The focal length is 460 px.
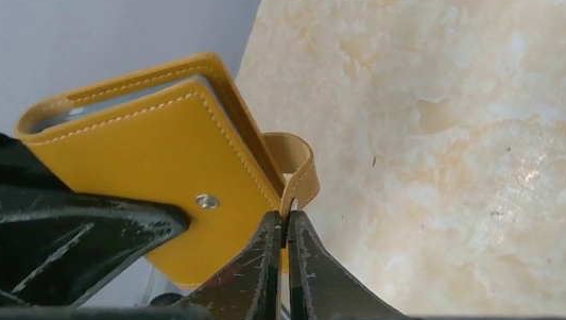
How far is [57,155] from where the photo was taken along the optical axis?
0.155 meters

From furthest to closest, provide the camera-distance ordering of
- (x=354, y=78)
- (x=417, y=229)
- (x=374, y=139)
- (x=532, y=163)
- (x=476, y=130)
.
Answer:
(x=354, y=78)
(x=374, y=139)
(x=417, y=229)
(x=476, y=130)
(x=532, y=163)

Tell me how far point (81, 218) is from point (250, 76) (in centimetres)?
44.0

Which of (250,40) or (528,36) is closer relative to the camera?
(528,36)

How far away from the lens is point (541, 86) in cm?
29.3

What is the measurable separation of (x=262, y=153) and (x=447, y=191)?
0.223 metres

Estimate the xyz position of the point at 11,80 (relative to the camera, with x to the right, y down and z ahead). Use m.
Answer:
(-0.319, -0.094, 0.546)

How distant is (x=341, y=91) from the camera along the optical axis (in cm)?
44.9

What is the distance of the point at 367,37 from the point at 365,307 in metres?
0.386

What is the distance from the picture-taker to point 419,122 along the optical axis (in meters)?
0.369

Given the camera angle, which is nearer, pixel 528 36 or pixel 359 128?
pixel 528 36

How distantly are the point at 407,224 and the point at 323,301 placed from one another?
0.305 meters

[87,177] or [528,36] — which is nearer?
[87,177]

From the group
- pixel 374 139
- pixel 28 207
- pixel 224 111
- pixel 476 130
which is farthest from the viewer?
pixel 374 139

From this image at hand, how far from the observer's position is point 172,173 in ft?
0.528

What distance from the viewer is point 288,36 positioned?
535mm

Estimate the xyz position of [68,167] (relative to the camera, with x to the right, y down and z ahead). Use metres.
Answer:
(-0.074, 0.003, 0.160)

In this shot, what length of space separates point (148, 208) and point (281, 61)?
1.285 feet

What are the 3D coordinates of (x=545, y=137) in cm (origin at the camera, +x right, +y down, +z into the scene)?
(16.9, -1.4, 28.8)

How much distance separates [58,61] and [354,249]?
1.372 feet

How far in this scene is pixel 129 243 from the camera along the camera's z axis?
0.185 meters

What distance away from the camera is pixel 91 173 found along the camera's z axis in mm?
163

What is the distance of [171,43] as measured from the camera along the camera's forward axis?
0.620m
